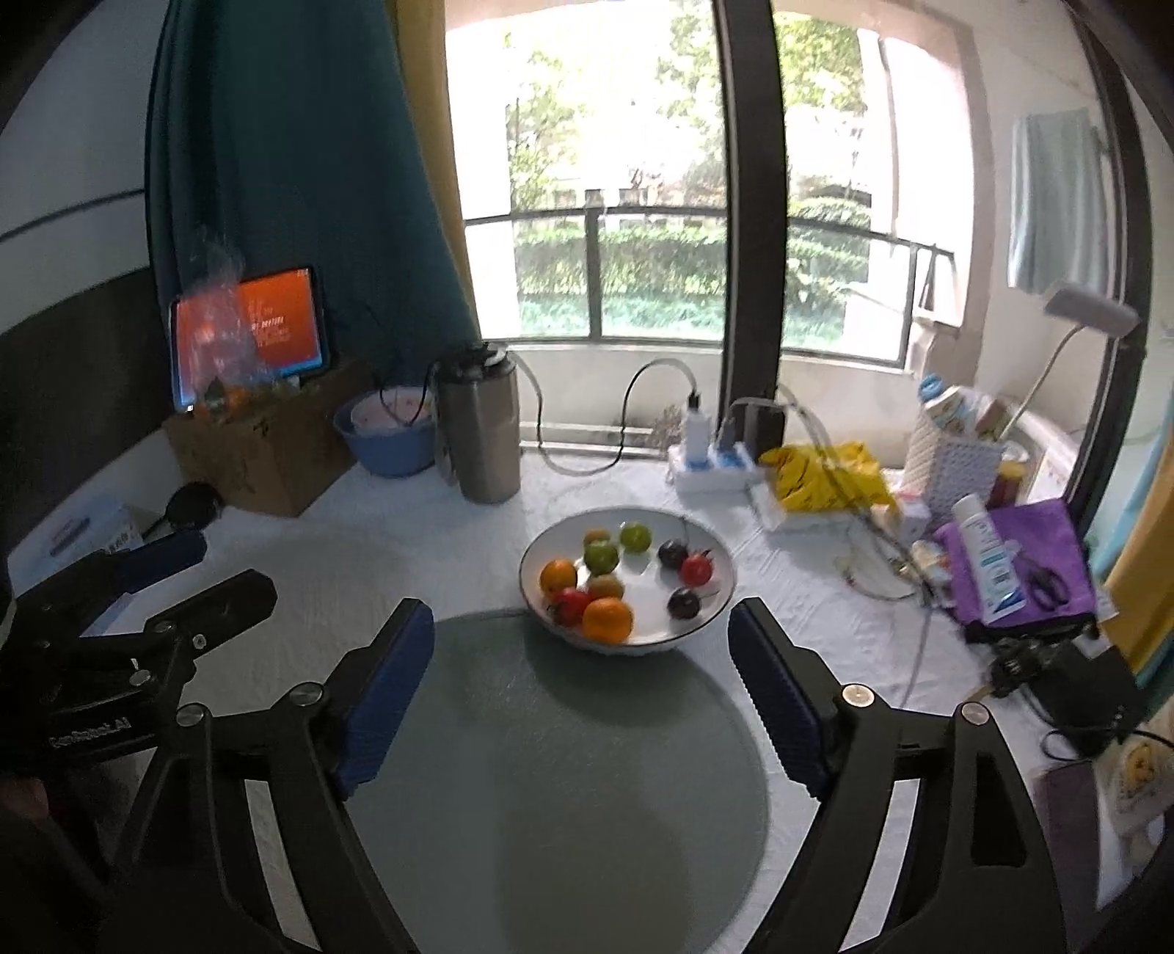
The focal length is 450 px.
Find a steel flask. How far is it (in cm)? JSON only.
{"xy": [480, 425], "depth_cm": 45.7}
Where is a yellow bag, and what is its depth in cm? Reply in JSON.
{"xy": [828, 470], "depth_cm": 40.4}
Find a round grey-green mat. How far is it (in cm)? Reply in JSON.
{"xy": [558, 771], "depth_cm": 24.0}
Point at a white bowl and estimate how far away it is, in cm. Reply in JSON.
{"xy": [707, 547], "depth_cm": 39.2}
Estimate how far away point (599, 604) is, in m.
0.319
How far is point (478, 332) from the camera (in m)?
0.507
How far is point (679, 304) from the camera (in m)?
1.919
